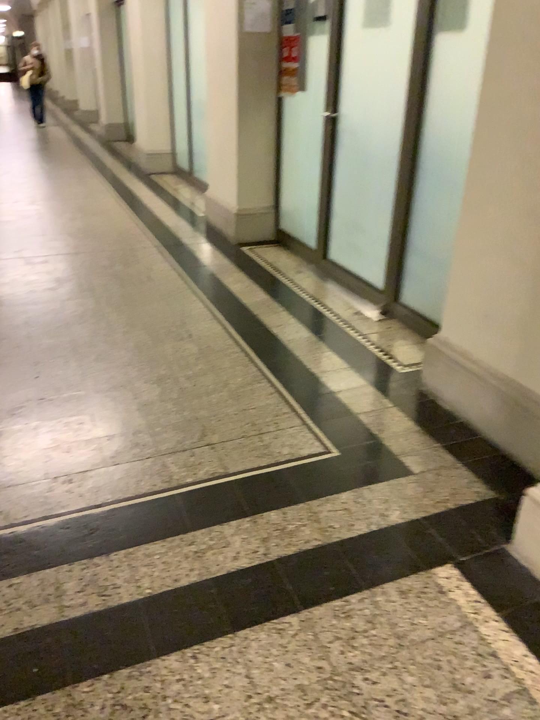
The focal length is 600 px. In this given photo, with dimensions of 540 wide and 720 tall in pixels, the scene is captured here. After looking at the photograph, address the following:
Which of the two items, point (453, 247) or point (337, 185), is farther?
point (337, 185)

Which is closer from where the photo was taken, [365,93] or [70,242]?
[365,93]

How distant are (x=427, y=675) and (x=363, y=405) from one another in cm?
129

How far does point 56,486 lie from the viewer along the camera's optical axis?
2.07m

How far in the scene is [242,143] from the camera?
4695mm

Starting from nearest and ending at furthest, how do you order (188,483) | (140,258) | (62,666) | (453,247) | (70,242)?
(62,666) → (188,483) → (453,247) → (140,258) → (70,242)

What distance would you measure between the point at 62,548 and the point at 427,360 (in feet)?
5.47

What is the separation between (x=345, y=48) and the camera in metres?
3.69

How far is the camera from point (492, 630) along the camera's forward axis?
156 centimetres

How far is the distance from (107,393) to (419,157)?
2.04 metres

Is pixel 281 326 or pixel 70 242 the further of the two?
pixel 70 242

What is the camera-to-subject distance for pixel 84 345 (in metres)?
3.10

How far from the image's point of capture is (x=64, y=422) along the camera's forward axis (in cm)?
244

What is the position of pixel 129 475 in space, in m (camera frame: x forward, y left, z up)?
(2.13, 0.50, -0.44)

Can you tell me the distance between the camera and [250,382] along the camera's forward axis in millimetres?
2771

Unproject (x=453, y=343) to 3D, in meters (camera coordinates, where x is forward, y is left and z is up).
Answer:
(2.56, -0.79, 0.04)

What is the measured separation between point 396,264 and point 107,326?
1.69 metres

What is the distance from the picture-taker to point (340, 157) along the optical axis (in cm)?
403

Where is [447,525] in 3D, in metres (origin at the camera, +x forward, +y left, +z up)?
(1.92, -0.57, -0.56)

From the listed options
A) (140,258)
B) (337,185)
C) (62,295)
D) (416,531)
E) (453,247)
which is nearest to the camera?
(416,531)

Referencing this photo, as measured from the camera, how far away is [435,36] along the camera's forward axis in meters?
2.96

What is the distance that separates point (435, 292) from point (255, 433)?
1.35 metres

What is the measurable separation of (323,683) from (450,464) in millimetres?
1063
